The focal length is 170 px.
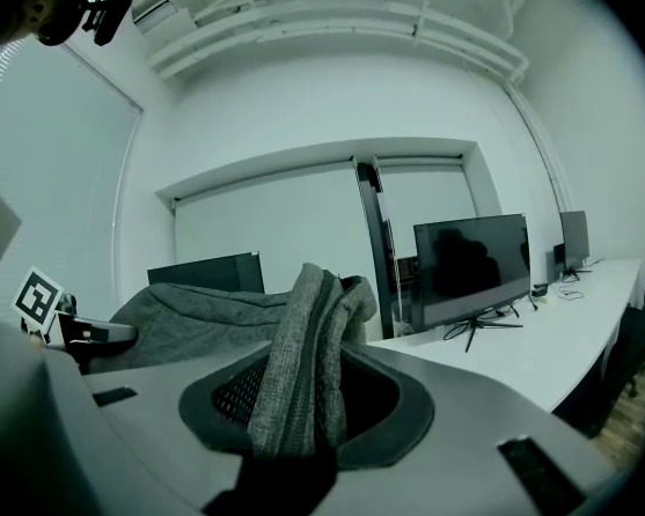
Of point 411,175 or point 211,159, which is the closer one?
point 211,159

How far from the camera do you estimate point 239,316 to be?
223 millimetres

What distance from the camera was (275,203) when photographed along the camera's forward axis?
95.9 centimetres

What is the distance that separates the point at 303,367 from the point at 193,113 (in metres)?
1.665

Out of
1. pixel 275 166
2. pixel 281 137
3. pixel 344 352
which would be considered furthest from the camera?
pixel 275 166

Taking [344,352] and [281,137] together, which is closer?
[344,352]

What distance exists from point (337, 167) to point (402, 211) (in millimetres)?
461

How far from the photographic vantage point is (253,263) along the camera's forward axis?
1.939ft

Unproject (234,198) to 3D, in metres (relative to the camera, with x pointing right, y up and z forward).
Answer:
(-0.537, 0.370, 0.971)

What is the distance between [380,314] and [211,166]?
1271 millimetres

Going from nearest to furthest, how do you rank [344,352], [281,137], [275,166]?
1. [344,352]
2. [281,137]
3. [275,166]

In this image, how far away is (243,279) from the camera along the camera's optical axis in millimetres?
592

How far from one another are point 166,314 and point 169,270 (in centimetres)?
57.1

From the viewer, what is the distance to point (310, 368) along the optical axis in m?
0.083

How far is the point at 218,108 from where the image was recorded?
87.3 centimetres

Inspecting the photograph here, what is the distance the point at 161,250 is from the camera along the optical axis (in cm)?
88.2

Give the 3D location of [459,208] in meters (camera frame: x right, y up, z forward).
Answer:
(0.893, 0.318, 0.975)

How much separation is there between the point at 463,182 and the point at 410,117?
0.569 metres

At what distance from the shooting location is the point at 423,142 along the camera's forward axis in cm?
85.4

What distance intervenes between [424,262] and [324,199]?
624 mm

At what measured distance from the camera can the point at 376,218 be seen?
3.254 ft

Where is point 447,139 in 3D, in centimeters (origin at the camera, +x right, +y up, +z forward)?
(75.5, 70.2, 81.4)
